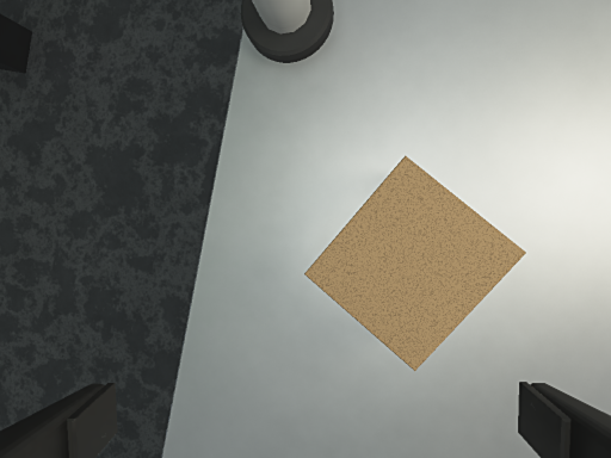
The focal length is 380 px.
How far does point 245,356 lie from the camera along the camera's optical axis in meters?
0.397

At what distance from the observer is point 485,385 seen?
359mm

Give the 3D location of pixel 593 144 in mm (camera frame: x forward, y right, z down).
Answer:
(339, 259, -75)

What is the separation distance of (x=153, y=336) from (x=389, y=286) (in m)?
1.200

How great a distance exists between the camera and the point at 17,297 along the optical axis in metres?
1.359

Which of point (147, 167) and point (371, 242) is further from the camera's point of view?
point (147, 167)

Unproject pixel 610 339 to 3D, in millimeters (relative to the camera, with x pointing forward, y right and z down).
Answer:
(341, 275, 100)

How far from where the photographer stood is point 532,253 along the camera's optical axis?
349mm

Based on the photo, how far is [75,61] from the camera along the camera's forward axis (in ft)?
4.257

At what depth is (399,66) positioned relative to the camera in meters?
0.364

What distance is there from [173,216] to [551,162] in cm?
112.6

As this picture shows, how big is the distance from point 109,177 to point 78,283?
388mm

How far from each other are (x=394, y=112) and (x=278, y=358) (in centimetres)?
27.3

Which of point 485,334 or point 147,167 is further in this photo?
point 147,167

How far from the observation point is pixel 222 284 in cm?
39.8

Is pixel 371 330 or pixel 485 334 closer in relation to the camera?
pixel 371 330

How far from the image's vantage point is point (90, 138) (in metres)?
1.296

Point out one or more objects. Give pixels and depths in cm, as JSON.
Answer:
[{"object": "box", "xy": [413, 262], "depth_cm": 27.2}]
